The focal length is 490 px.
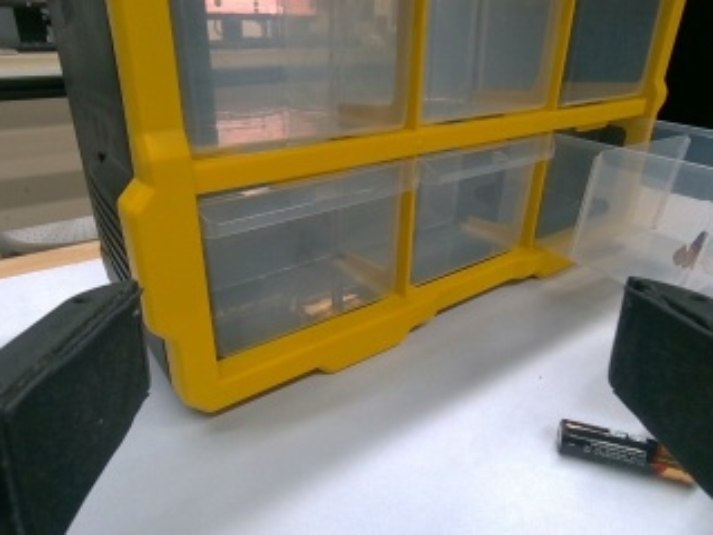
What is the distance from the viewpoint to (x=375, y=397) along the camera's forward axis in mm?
242

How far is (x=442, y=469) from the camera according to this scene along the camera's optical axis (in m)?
0.204

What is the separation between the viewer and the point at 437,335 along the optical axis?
11.58 inches

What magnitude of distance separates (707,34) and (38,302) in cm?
80.0

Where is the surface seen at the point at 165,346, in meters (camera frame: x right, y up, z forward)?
(-0.080, -0.033, 0.198)

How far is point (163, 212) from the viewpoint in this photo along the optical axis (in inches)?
6.50

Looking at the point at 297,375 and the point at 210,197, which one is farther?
the point at 297,375

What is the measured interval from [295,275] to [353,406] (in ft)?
0.230

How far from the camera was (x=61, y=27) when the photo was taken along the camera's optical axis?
223 mm

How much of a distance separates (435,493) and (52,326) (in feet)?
0.543

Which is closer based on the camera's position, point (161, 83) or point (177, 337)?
point (161, 83)

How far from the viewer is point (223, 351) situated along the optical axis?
0.223 metres

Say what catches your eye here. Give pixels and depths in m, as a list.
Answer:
- battery (622, 449): 0.206 m

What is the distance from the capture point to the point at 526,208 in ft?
1.129

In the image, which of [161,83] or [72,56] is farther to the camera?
[72,56]

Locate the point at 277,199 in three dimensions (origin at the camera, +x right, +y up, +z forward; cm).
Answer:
(-3.3, 2.8, 19.9)

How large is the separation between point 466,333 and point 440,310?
0.028 meters

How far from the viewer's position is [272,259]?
224 mm
